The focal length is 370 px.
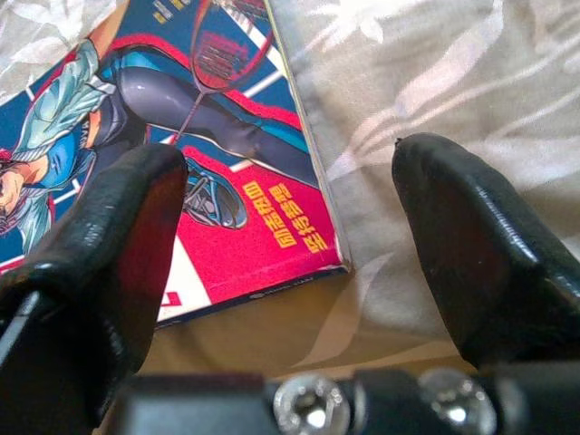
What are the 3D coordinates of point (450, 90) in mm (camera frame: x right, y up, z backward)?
(54, 41, -118)

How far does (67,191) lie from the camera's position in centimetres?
16.8

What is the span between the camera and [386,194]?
0.120 meters

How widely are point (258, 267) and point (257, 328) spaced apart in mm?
28

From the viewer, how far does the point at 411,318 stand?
10.9 cm

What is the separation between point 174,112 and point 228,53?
0.034 m

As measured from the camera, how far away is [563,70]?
0.106 m

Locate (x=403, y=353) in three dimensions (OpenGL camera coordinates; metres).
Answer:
(0.035, -0.042, -0.109)

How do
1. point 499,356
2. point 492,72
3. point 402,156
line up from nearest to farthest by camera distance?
1. point 499,356
2. point 402,156
3. point 492,72

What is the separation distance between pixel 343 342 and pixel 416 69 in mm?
95

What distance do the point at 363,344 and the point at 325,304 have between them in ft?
0.058

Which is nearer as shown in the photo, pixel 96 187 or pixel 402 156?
pixel 96 187

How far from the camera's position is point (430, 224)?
0.081 meters

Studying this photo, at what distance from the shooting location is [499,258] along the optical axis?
6.0 centimetres

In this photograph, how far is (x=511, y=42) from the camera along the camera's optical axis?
0.112 meters

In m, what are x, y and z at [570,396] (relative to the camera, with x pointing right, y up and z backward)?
(0.034, -0.022, -0.044)

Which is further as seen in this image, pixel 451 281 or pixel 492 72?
pixel 492 72

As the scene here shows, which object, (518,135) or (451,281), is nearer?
(451,281)

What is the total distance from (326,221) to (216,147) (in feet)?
0.179

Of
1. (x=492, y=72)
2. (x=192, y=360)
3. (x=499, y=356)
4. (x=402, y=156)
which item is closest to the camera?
(x=499, y=356)

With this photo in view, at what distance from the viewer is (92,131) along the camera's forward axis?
17.3 cm

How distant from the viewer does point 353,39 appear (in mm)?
135

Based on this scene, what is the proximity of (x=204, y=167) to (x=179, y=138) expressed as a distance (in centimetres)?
2.0
